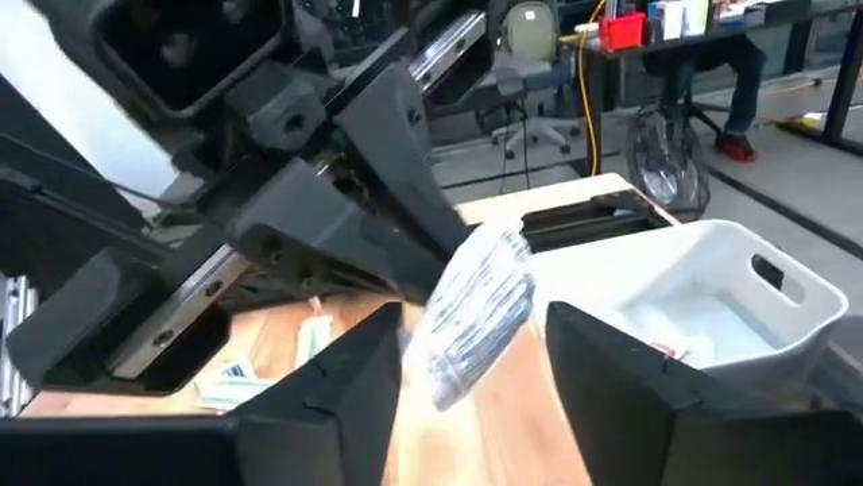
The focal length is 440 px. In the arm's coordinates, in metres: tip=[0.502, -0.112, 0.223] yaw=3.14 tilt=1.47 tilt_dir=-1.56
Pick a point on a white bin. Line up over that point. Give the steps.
White bin: at (666, 281)
Spot straight below the gripper: (481, 315)
Gap right in the picture ≈ 0.174 m
Gap up in the picture ≈ 0.263 m
Picture right, in the arm's axes = (cos(yaw), sin(yaw)) = (cos(3.14), sin(3.14)) = (-1.000, 0.002)
Picture up, in the arm's axes = (-sin(yaw), cos(yaw)) = (-0.002, -1.000)
Move = gap right * picture right + gap up * picture up = 0.174 * (-1.000, 0.002) + 0.263 * (-0.002, -1.000) = (-0.175, -0.263) m
New position = tip + move = (0.502, -0.112) + (-0.175, -0.263) = (0.327, -0.375) m
Length of the move = sqrt((-0.175)^2 + (-0.263)^2) = 0.316 m
Lined up to begin with (within 0.02 m)? 0.316 >= 0.02, so no
